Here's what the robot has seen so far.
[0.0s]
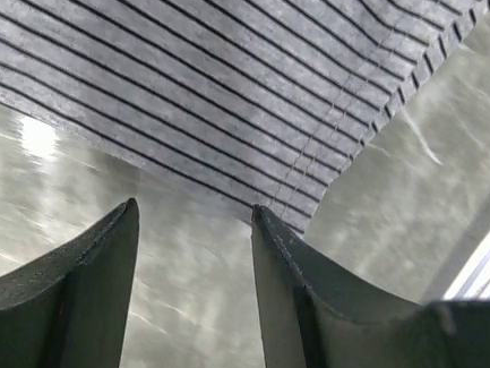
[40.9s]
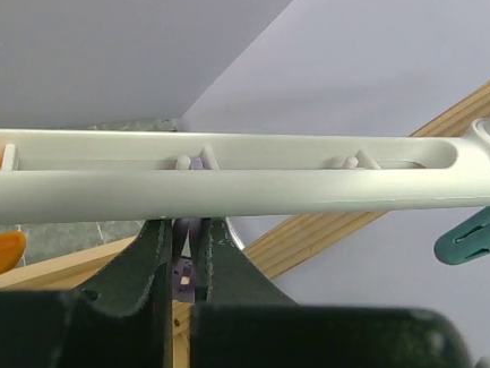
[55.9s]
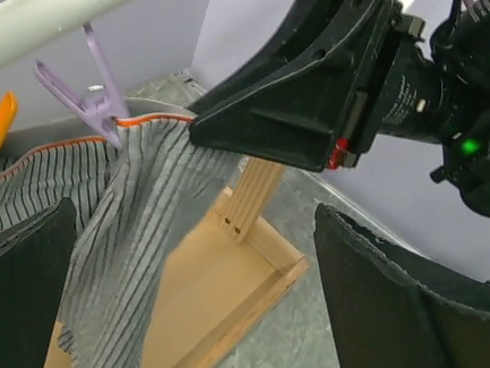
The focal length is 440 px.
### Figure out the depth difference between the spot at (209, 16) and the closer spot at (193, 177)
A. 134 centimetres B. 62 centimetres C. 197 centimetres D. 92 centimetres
B

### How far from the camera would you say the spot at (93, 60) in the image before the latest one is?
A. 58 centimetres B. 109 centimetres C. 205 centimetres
A

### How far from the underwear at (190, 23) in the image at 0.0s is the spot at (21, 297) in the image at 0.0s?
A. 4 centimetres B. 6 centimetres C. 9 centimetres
C

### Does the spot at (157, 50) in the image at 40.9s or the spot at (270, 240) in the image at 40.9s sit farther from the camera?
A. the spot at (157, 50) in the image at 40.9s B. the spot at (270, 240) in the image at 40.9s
A

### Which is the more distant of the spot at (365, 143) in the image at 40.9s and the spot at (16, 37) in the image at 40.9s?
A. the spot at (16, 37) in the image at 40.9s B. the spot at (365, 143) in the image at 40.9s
A

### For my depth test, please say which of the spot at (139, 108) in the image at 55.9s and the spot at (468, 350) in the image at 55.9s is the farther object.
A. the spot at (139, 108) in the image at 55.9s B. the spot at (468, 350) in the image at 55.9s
A

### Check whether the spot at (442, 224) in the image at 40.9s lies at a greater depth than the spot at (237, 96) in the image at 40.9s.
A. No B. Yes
A

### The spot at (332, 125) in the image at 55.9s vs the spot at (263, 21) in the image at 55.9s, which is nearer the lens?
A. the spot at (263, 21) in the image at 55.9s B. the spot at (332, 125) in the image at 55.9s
B

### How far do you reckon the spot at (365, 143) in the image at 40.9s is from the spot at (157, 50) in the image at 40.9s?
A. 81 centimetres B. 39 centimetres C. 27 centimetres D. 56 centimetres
D

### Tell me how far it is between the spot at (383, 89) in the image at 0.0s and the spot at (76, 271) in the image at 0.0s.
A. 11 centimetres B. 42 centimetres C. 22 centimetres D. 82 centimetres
A

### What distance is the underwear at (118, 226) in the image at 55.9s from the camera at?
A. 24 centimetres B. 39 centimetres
A

